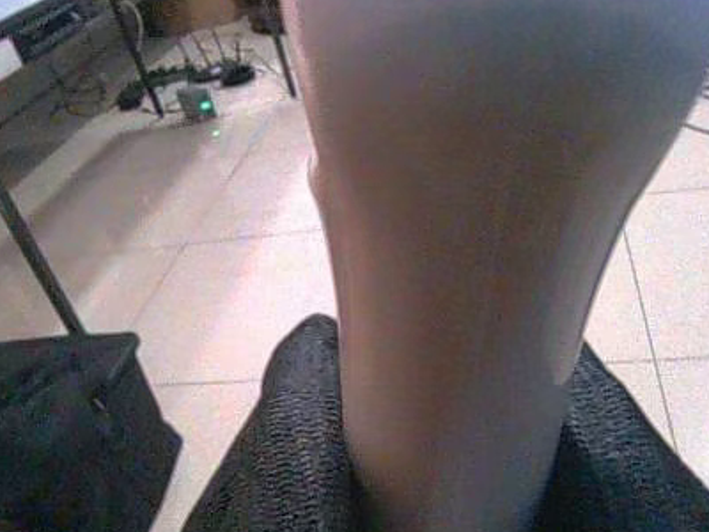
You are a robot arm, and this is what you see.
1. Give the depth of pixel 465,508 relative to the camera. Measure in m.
Approximately 0.062 m.
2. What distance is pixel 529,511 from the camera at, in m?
Approximately 0.064 m.
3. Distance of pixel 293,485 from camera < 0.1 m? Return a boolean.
True
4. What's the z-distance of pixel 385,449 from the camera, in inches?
Approximately 2.4 in.
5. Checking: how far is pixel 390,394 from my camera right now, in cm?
Approximately 5.8 cm.
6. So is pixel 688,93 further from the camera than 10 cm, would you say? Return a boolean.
False
